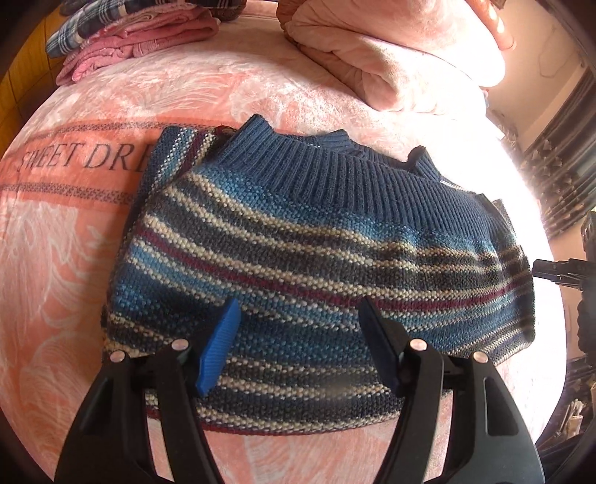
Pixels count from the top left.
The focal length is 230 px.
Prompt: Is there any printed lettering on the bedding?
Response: Yes, there is lettering on the left.

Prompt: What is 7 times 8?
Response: Seven times eight is 56.

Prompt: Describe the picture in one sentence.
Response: A striped blue knitted sweater lies folded on a pink patterned bed, with black gripper jaws in front of it and folded bedding behind.

Prompt: What is the depth value of pixel [253, 305]? Roughly is fine. Tell me briefly.
Response: Roughly 14 cm.

Prompt: What is the true 3D distance from the blue knitted sweater at [298, 237] to pixel [268, 298]? Roughly is fine. Tell me briefly.
Response: approx 5 cm

Prompt: How far is pixel [296, 401] from where the picture was taken? Roughly is fine. Tell me briefly.
Response: About 11 cm from the camera.

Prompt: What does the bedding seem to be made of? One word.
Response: Fabric

